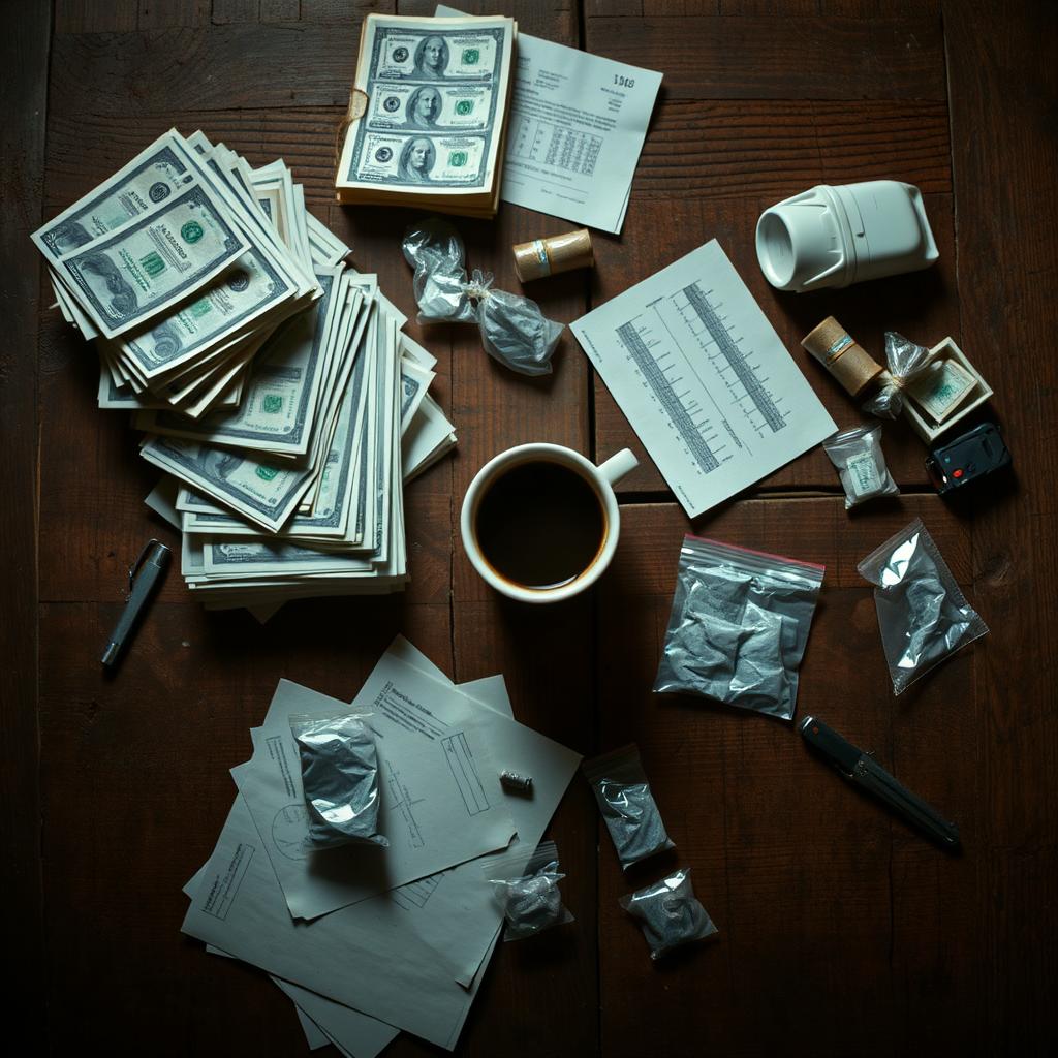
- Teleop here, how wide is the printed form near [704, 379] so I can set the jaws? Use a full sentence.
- The printed form near [704, 379] is roughly 100 mm across.
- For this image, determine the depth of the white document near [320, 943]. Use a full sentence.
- Looking through the camera, the white document near [320, 943] is about 771 mm away.
